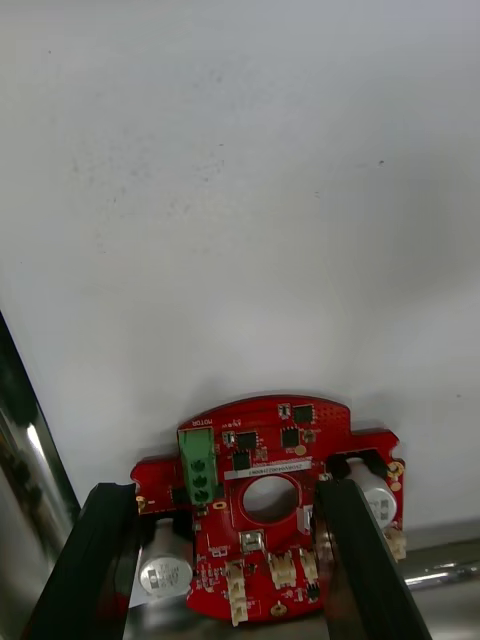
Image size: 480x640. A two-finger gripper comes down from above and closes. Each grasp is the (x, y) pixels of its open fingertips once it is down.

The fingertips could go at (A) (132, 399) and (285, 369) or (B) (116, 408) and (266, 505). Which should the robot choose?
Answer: B

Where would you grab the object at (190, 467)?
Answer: [[146, 464], [251, 453]]

